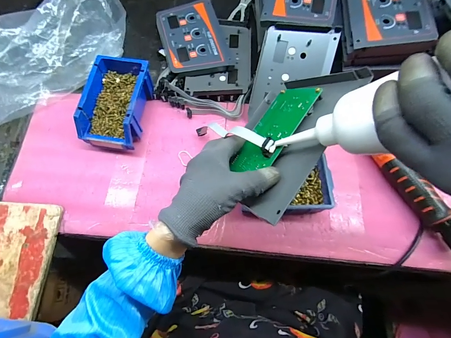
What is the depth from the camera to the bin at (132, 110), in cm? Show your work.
Opposite edges: (127, 58), (100, 146)
Physical size parallel to the image plane ≈ 17.4 cm
Size in pixels = sqrt((127 - 100)^2 + (146 - 58)^2) = 92 px
Focal length ≈ 260 px
Distance from the camera = focal length * physical size / size in pixels = 260 * 17.4 / 92 = 49.2 cm
